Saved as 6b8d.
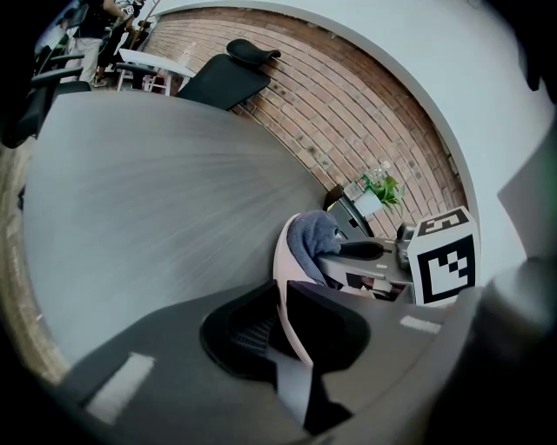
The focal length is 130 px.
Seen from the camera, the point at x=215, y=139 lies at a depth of 23.9cm.
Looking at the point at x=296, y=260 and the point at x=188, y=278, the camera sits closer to the point at x=188, y=278.
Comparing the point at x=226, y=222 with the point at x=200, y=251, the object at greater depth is the point at x=226, y=222.
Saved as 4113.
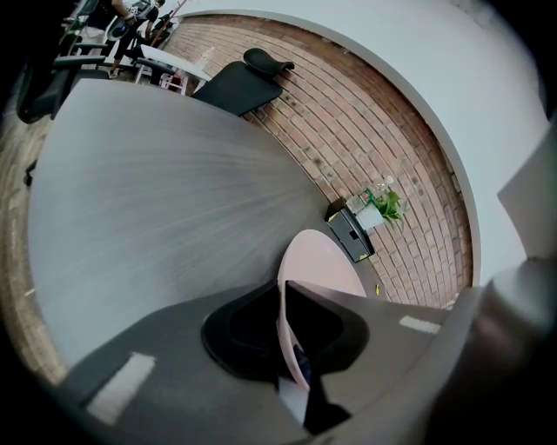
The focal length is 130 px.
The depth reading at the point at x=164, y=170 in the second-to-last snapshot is 12.2cm.
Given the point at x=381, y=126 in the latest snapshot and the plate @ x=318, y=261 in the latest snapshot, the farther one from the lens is the point at x=381, y=126 in the latest snapshot.
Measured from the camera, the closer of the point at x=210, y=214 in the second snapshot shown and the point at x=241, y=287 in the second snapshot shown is the point at x=241, y=287 in the second snapshot shown.
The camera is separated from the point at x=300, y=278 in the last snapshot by 15.7cm.
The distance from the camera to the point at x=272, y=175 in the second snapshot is 32.5cm.
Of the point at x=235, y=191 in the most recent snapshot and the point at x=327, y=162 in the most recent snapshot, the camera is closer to the point at x=235, y=191 in the most recent snapshot.
